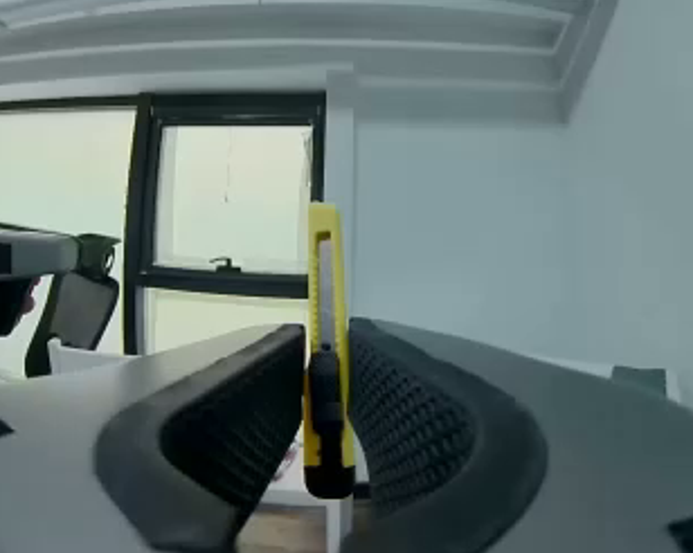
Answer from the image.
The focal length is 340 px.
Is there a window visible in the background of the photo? Yes, a window with a dark frame is visible in the background.
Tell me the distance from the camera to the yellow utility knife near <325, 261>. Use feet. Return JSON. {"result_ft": 0.4}
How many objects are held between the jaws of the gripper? There is one object held between the jaws of the gripper.
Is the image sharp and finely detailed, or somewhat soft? The image is somewhat soft and lacks fine detail.
